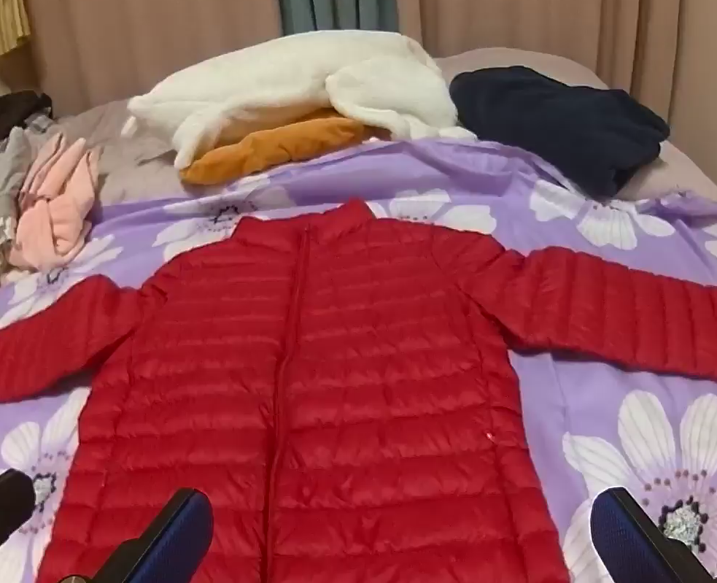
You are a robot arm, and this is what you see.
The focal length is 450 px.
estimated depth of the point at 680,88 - 112.6 centimetres.
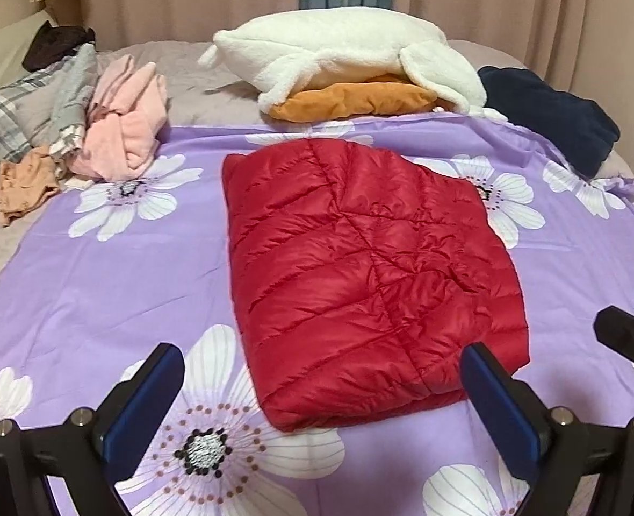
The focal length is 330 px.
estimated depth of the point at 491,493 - 20.0 centimetres.
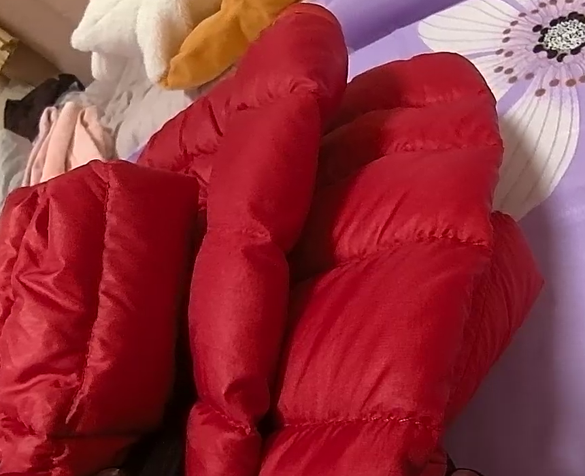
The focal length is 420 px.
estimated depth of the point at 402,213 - 8.2 centimetres.
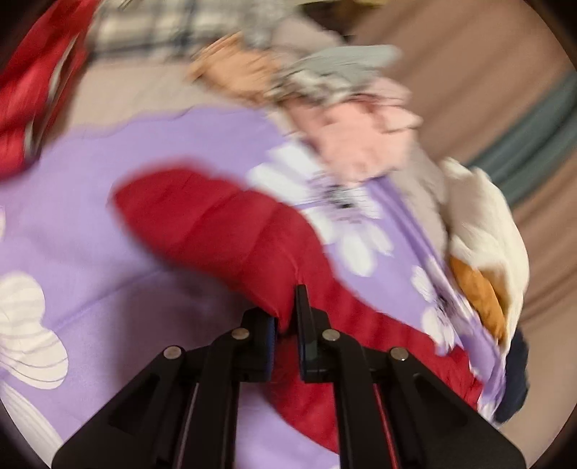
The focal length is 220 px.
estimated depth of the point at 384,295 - 28.8 centimetres.
